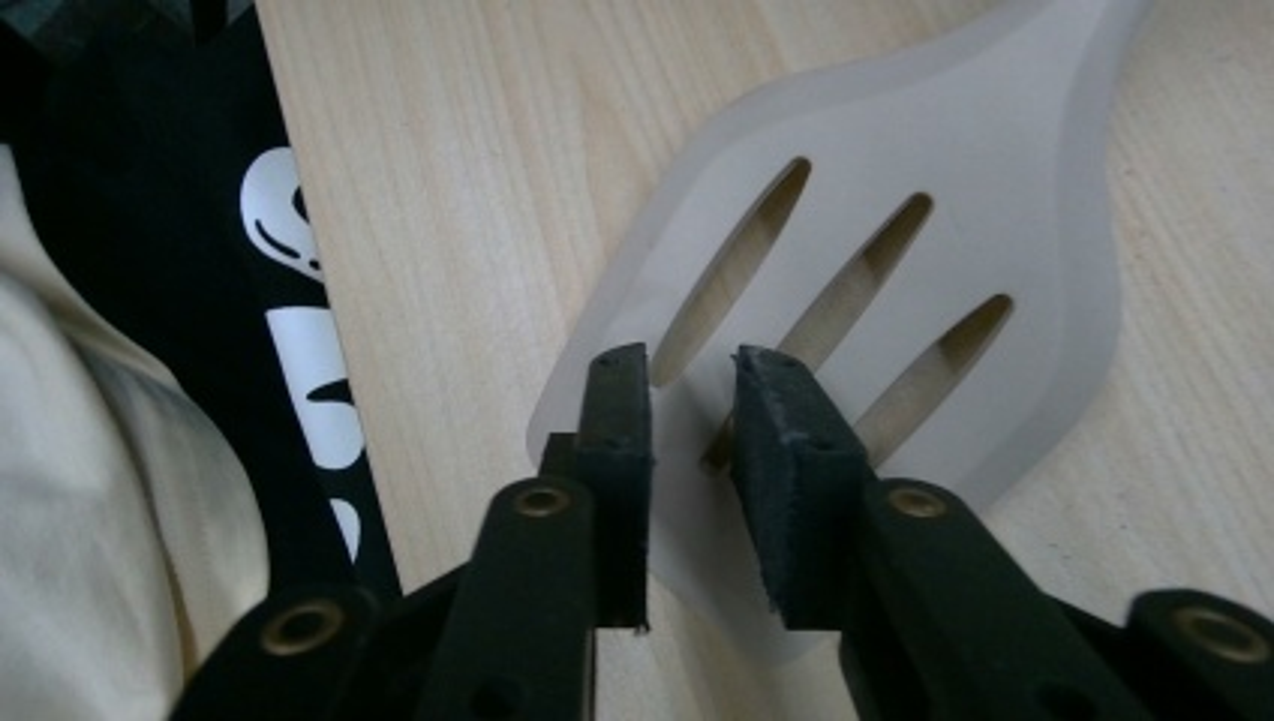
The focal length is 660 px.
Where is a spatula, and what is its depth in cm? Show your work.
Position in the image: (869, 232)
Endpoints: (723, 112), (1055, 438)
Span in the image = √((1055 − 723)² + (438 − 112)²) = 465 px
Actual span ≈ 8.5 cm
Distance from the camera = focal length × actual span ÷ span in the image = 660 × 8.5 ÷ 465 = 12.1 cm
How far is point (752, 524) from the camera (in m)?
0.087
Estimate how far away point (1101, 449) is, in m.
0.109
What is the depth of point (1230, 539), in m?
0.103
